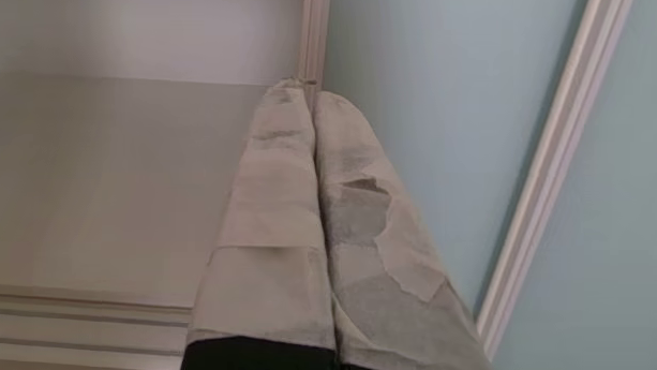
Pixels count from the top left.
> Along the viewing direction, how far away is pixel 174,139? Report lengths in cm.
around 95.8 cm
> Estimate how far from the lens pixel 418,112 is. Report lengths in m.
around 0.544 m
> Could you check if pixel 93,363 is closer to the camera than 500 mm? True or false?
false
